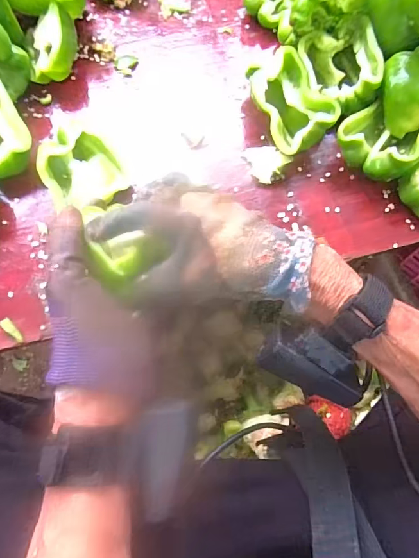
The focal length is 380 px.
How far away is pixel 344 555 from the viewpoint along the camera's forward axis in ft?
0.829

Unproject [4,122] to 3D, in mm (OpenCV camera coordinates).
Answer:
(-199, -152, 383)

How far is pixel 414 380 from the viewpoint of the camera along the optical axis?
230 millimetres

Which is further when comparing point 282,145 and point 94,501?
point 282,145

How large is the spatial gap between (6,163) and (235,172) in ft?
0.746

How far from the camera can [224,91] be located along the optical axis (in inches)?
17.53

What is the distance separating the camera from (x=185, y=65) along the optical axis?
45.7cm

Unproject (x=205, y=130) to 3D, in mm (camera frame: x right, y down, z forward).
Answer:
(-5, -164, 428)

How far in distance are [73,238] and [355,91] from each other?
326mm

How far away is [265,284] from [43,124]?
34.1 cm

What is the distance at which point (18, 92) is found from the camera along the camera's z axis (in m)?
0.422

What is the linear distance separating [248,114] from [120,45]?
179 millimetres

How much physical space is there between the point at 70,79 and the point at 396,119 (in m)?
0.358

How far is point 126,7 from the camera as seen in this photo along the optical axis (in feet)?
1.596

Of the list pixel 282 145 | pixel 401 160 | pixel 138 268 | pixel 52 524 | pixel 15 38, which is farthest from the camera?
pixel 15 38

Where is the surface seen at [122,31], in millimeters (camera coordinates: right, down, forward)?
(-105, -297, 473)

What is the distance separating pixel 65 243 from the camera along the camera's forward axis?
0.270 metres

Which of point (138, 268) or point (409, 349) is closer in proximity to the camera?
point (409, 349)

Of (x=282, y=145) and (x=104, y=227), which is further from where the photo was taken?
(x=282, y=145)

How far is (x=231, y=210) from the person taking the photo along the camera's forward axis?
252 mm

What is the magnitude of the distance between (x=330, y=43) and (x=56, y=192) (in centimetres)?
32.2

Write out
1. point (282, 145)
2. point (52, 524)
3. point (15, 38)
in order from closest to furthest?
point (52, 524), point (282, 145), point (15, 38)

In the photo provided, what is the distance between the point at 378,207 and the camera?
0.393 meters
